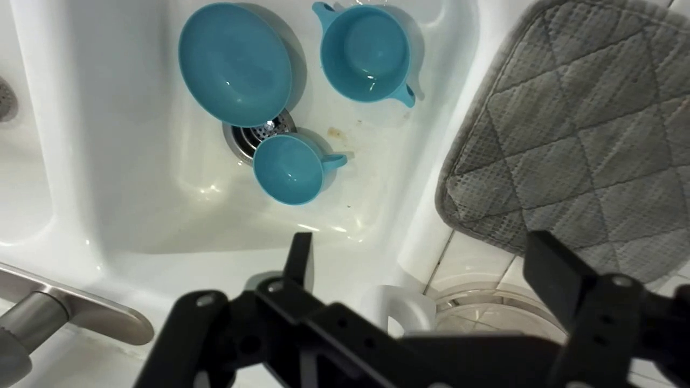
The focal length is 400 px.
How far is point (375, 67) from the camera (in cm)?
45.8
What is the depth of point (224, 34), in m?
0.47
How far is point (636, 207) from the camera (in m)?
0.28
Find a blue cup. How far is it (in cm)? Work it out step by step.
Pixel: (288, 170)
Edge pixels: (255, 150), (325, 184)
Apparent size = √((325 − 255)² + (184 − 150)²) = 78 px
True size ≈ 10.3 cm
Distance = focal length × true size / apparent size = 400 × 10.3 / 78 = 52.8 cm
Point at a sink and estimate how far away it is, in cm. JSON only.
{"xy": [134, 215], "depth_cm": 53.0}
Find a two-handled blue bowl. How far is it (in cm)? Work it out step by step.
Pixel: (366, 53)
Edge pixels: (321, 59), (409, 49)
Apparent size = √((409 − 321)² + (59 − 49)²) = 89 px
True size ≈ 9.6 cm
Distance = focal length × true size / apparent size = 400 × 9.6 / 89 = 43.1 cm
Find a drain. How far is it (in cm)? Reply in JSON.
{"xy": [240, 145], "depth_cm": 56.5}
